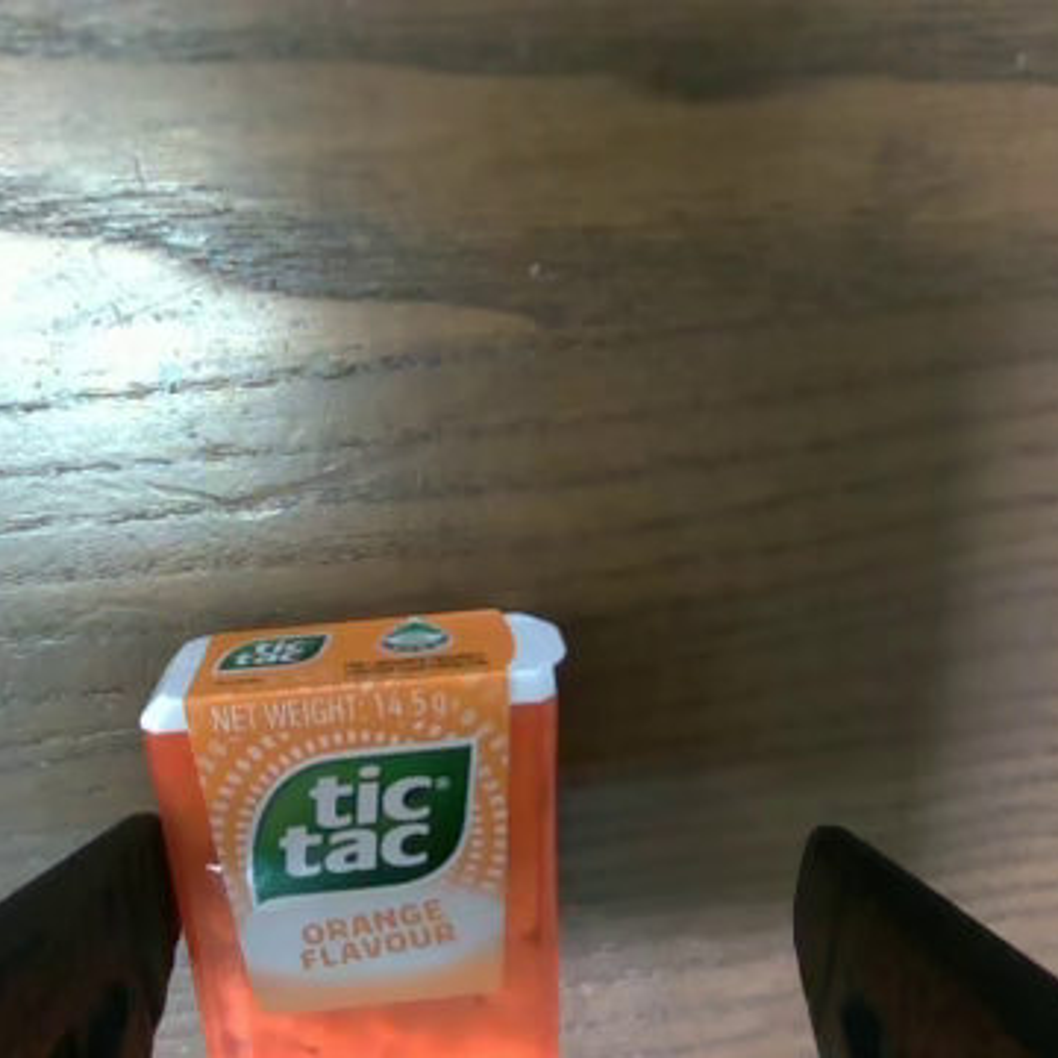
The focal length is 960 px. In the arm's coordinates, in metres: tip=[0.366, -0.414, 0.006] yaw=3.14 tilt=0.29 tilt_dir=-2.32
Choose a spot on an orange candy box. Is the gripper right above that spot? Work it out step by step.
Orange candy box: at (365, 856)
Where the gripper would land: (469, 884)
Error right in the picture ≈ -0.011 m
Error up in the picture ≈ 0.009 m
Picture right, in the arm's axes = (cos(yaw), sin(yaw)) = (cos(3.14), sin(3.14)) = (-1.000, 0.002)
Picture up, in the arm's axes = (-sin(yaw), cos(yaw)) = (-0.002, -1.000)
Move = error right × picture right + error up × picture up = -0.011 × (-1.000, 0.002) + 0.009 × (-0.002, -1.000) = (0.011, -0.009) m
Target = tip + move = (0.366, -0.414) + (0.011, -0.009) = (0.377, -0.423) m
Distance to move = √(0.011² + (-0.009)²) = 0.014 m
Lined up (within 0.02 m)? 0.014 < 0.02, so yes
